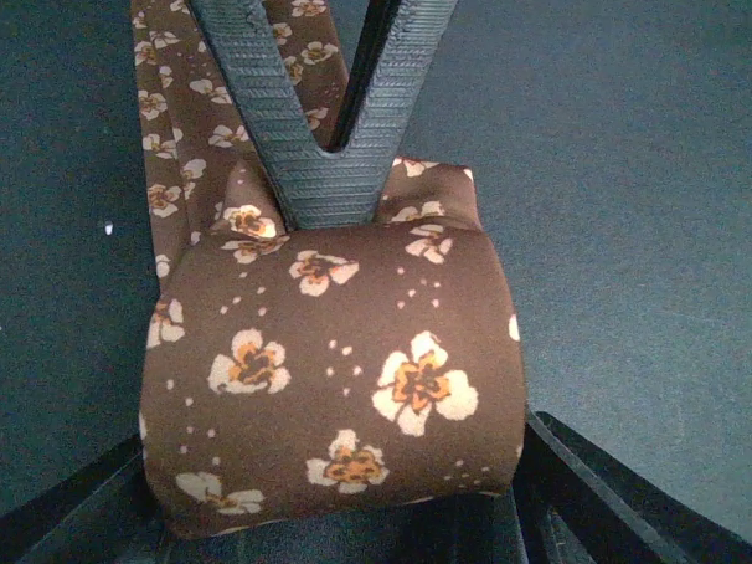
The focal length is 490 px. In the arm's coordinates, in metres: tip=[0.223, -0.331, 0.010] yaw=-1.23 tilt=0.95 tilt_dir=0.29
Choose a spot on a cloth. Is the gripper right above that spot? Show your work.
Cloth: pixel (334, 368)
Where the gripper would land: (358, 437)
Error right in the picture ≈ -0.005 m
Error up in the picture ≈ 0.003 m
Picture right, in the arm's axes = (cos(yaw), sin(yaw)) = (cos(-1.23), sin(-1.23)) = (0.334, -0.942)
Picture up, in the arm's axes = (-sin(yaw), cos(yaw)) = (0.942, 0.334)
Move = error right · picture right + error up · picture up = -0.005 · (0.334, -0.942) + 0.003 · (0.942, 0.334) = (0.001, 0.006) m
New position = tip + move = (0.223, -0.331) + (0.001, 0.006) = (0.224, -0.325) m
Distance to move = √(0.001² + 0.006²) = 0.006 m
Lined up (within 0.02 m)? 0.006 < 0.02, so yes
